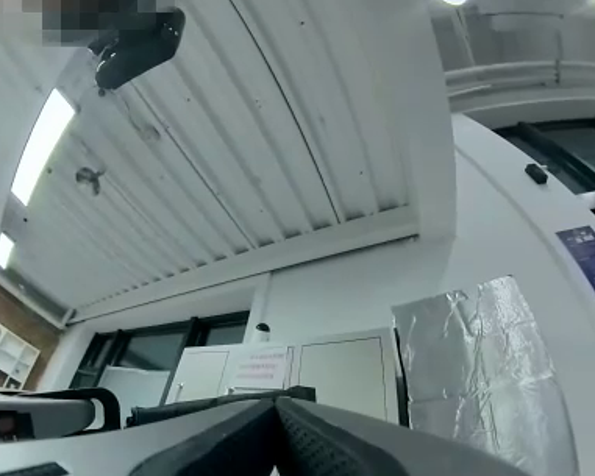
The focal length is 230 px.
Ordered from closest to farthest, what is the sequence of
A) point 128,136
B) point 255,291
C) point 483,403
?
point 483,403, point 128,136, point 255,291

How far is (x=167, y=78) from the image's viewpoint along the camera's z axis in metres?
1.142

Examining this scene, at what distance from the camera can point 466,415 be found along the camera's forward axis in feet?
1.403

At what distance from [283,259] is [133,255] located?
1.582 meters

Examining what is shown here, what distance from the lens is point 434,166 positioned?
1134 mm

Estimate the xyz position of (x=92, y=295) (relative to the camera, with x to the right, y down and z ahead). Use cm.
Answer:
(-304.5, 74.3, 271.2)

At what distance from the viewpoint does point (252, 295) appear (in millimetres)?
1860

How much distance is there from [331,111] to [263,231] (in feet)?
3.140

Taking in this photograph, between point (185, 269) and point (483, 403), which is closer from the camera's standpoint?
point (483, 403)

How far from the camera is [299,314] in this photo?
1.396 meters

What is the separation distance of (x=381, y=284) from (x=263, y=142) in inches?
42.67

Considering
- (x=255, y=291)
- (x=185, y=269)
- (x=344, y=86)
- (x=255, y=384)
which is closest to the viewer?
(x=255, y=384)

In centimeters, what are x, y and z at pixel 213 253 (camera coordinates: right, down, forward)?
(-73.8, 12.3, 199.2)

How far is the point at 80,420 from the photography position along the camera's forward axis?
10.5cm

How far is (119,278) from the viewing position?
2.357m

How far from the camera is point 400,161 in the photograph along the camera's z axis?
1370 mm

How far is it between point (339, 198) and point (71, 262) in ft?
10.574

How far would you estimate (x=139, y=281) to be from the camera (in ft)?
7.718

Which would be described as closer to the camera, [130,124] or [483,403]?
[483,403]

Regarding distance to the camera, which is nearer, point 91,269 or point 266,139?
point 266,139

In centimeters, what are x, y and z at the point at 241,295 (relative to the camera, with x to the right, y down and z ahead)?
(-46.7, 47.4, 187.8)

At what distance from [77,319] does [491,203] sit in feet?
18.302

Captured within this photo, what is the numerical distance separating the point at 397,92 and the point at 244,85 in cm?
76.9
